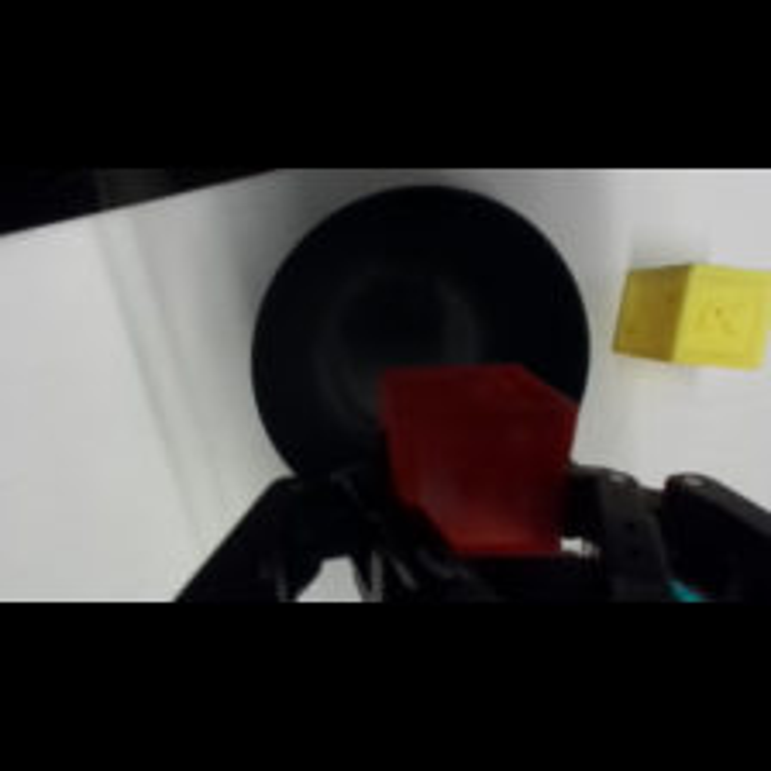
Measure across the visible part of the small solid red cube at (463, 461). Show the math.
Real size ≈ 5.2 cm
Edge pixels: (390, 461), (566, 461)
Size in the image = 566 − 390 = 176 px
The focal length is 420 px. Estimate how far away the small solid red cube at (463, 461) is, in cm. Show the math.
Distance = focal length × real size ÷ size in the image = 420 × 5.2 ÷ 176 = 12.4 cm
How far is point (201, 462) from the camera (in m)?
0.276
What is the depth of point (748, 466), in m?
0.317
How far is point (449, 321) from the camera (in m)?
0.273
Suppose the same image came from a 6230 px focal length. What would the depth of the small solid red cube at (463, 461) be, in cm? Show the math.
Distance = focal length × real size ÷ size in the image = 6230 × 5.2 ÷ 176 = 184.1 cm
